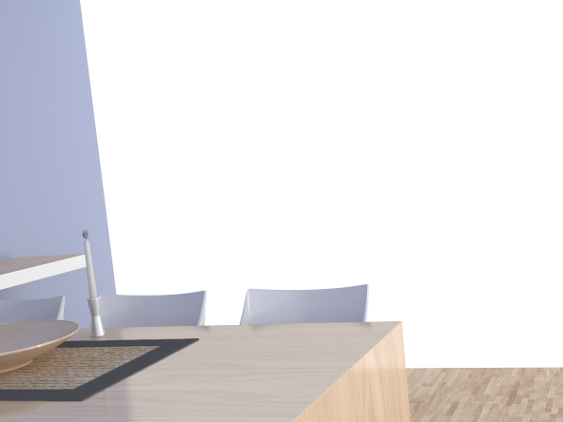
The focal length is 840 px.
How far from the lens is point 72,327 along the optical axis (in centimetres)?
250

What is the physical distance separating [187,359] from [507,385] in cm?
234

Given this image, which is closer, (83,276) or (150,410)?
(150,410)

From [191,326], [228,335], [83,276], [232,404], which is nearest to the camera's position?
[232,404]

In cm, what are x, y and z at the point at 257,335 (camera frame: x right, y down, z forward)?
(-7, 37, 249)

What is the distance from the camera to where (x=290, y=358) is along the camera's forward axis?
2.15 meters

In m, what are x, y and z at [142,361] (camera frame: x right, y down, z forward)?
(-0.37, 0.41, 2.28)

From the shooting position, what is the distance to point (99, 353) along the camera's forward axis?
96.9 inches

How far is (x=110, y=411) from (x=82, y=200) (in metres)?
3.31

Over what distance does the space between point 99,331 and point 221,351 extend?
569 mm

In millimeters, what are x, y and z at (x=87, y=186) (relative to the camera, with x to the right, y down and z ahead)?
(-1135, -139, 5088)

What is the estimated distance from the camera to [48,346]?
7.52ft

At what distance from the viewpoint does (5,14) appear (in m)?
4.54

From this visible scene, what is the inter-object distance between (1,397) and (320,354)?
0.78m

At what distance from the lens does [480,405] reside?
3.83 metres

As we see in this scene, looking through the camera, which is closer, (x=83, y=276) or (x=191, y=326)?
(x=191, y=326)

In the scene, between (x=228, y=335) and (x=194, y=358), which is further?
(x=228, y=335)

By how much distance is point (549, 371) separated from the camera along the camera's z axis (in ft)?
14.0

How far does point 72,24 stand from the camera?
5.08 m

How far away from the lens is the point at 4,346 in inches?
100

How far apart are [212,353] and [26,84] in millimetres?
2820

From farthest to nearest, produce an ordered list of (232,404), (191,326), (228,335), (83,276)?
1. (83,276)
2. (191,326)
3. (228,335)
4. (232,404)
